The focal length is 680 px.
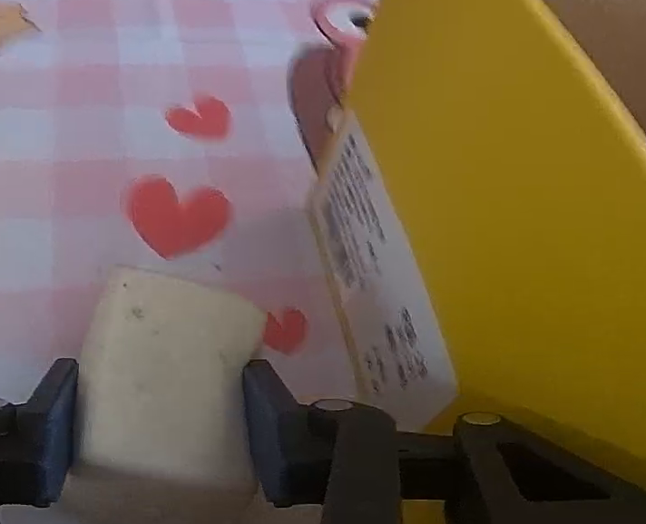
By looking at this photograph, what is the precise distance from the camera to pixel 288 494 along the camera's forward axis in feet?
0.319

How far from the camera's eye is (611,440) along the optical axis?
0.099 m

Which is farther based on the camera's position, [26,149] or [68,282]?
[26,149]

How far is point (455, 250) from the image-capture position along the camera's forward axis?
0.144m

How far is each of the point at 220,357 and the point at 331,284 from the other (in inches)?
3.17

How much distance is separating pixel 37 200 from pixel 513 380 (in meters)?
0.153

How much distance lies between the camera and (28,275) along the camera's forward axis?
7.19 inches

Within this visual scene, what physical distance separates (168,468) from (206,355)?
0.026 m

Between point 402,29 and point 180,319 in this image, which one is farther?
point 402,29

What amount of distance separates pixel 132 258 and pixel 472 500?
14.3 centimetres

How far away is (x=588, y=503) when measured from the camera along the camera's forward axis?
7.1cm

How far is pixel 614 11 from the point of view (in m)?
0.185

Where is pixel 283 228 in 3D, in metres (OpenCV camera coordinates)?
(-0.013, -0.011, 0.220)

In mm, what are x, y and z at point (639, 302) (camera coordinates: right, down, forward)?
(48, 7, 95)

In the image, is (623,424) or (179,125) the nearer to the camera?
(623,424)

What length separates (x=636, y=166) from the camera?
3.71 inches

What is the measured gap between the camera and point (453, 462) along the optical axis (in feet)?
0.300

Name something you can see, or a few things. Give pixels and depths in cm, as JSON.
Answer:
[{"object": "white eraser block", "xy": [167, 383], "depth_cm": 12.6}, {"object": "yellow cardboard box", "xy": [543, 201], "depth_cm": 11.5}]
